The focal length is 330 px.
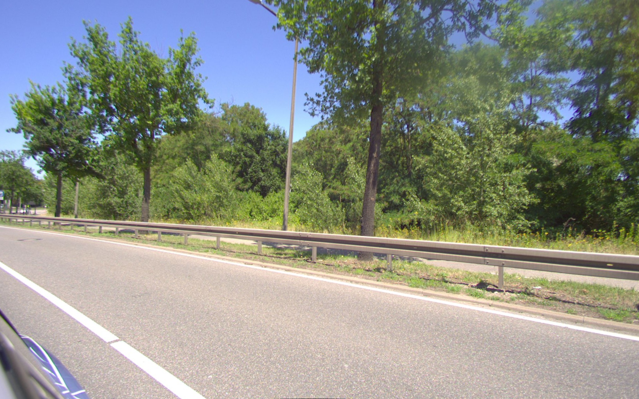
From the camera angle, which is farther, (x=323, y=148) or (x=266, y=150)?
(x=266, y=150)

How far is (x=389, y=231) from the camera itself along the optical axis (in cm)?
1230

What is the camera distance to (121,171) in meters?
29.5

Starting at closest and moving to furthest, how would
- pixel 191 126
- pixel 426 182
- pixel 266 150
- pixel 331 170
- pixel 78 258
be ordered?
pixel 78 258, pixel 191 126, pixel 426 182, pixel 331 170, pixel 266 150

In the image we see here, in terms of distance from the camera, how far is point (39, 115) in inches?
847

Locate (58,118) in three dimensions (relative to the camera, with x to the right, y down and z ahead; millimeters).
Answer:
(-17162, -5242, 22273)

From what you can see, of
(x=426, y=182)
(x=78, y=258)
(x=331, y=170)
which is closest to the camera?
(x=78, y=258)

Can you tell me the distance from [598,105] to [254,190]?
84.5 feet

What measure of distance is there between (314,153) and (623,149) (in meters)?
21.1

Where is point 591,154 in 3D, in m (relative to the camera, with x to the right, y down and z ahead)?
(11.10, -1.72, 13.33)

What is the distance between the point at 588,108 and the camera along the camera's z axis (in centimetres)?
1594

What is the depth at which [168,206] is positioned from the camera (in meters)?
31.1

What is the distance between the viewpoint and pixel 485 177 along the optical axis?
13947mm

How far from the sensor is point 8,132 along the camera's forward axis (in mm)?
21258

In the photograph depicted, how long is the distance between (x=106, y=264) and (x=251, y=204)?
67.4ft

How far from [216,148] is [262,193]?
268 inches

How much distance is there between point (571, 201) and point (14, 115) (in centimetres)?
3234

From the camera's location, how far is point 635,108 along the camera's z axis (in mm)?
16220

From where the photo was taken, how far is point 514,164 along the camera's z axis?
15.5 meters

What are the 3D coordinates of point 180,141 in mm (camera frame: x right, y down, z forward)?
(-13189, -5444, 32676)

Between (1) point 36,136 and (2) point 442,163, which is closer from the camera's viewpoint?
(2) point 442,163

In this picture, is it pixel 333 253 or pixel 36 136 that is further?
pixel 36 136

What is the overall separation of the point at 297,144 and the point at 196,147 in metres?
22.0
